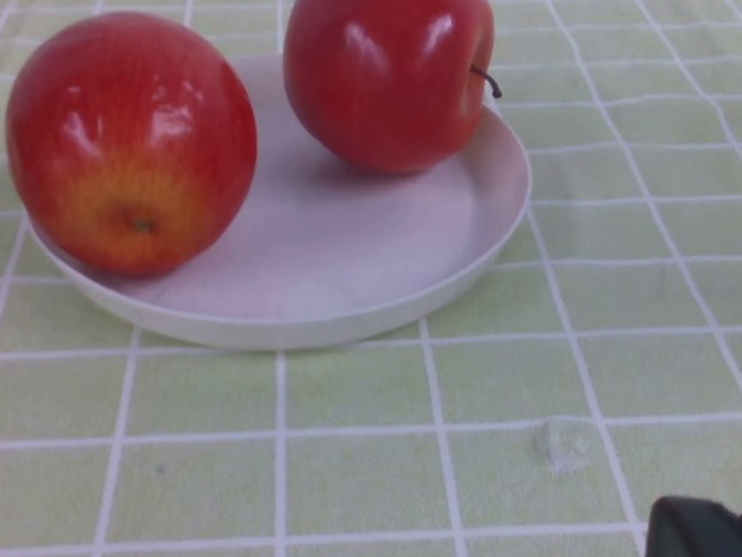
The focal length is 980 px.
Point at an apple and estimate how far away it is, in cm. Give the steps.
Location: (133, 135)
Endpoints: (59, 31), (201, 250)
Apparent size = sqrt((201 - 59)^2 + (250 - 31)^2) = 261 px
True size: about 8.1 cm
Distance from the camera = focal length * true size / apparent size = 980 * 8.1 / 261 = 30.4 cm
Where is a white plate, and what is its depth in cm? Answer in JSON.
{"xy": [335, 257], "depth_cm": 36.0}
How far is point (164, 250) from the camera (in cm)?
32.6
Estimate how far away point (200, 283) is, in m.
0.349
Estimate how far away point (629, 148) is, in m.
0.421
